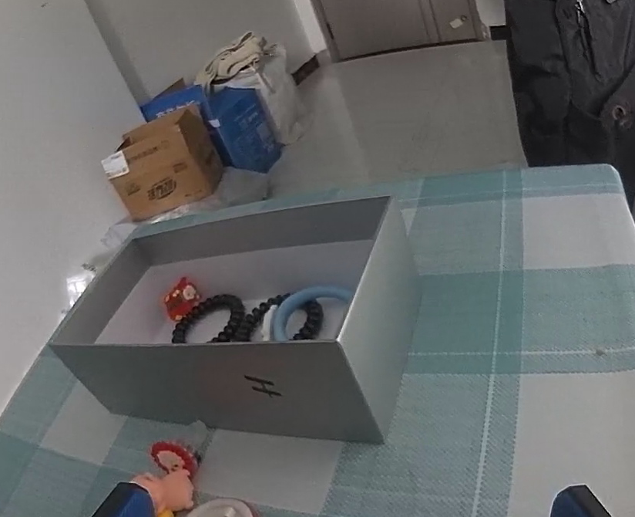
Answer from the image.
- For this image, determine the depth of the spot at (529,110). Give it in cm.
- about 48.5 centimetres
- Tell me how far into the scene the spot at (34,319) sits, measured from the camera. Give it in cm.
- about 105.5 centimetres
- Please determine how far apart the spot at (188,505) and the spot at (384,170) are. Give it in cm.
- about 121.6 centimetres
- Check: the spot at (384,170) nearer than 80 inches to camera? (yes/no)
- yes
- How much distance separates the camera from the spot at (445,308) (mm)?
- about 241 millimetres
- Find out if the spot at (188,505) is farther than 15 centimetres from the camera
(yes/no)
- yes
